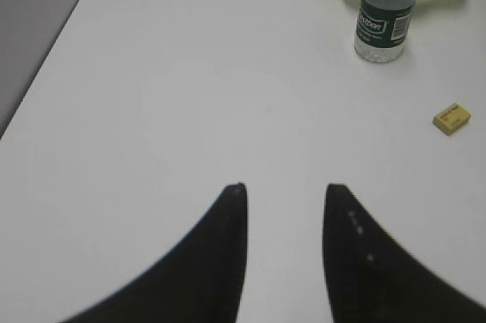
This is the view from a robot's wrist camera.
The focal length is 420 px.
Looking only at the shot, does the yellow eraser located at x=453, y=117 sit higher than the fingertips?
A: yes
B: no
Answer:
A
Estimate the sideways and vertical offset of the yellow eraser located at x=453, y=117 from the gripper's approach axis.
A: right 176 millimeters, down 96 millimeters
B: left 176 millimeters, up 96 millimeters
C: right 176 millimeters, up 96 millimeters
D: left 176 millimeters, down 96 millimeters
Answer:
A
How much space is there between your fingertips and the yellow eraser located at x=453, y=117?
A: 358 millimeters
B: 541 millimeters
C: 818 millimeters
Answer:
A
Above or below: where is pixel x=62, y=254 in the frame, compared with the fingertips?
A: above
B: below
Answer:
B
